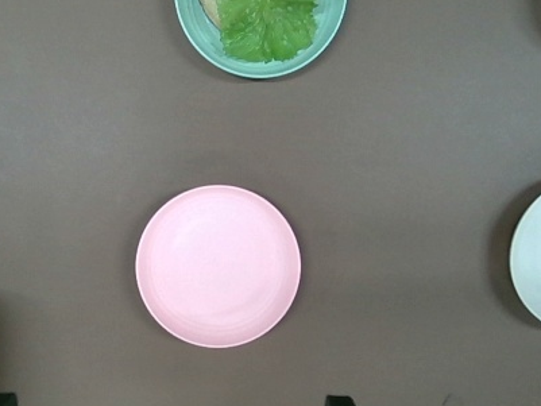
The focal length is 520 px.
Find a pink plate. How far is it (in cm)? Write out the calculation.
Position in the image: (219, 261)
Edges: (136, 266), (300, 266)
Size in pixels = 300 − 136 = 164 px
Actual size ≈ 19.8 cm
Distance = focal length × actual size / size in pixels = 520 × 19.8 / 164 = 62.8 cm
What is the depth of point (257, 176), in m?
0.647
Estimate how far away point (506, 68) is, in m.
0.627
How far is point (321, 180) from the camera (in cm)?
64.6
